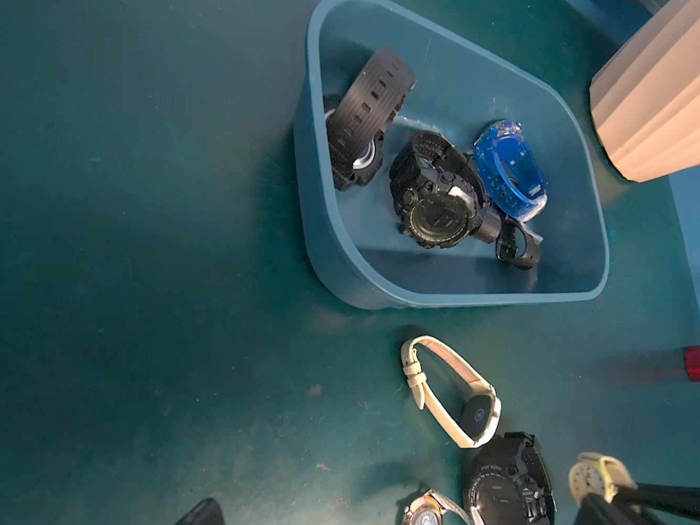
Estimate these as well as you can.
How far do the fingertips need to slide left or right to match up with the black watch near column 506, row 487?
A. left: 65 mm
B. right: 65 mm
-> B
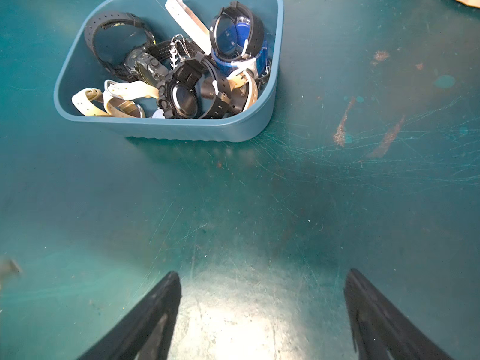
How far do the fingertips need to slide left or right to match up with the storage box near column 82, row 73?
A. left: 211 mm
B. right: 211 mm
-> A
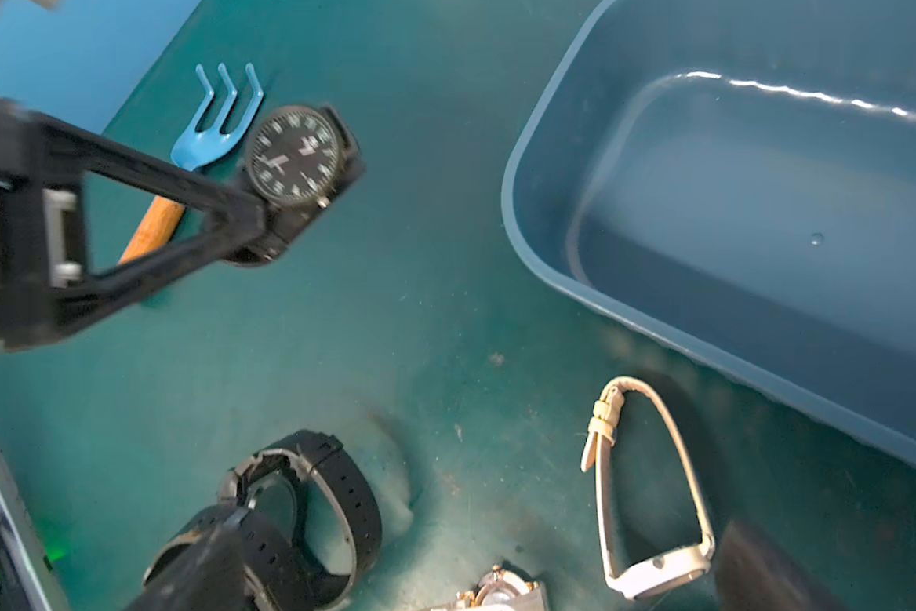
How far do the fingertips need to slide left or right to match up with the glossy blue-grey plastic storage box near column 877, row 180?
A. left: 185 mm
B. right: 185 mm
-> B
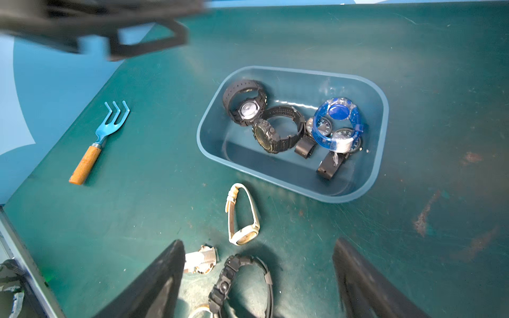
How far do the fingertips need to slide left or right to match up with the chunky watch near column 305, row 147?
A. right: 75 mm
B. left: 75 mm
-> A
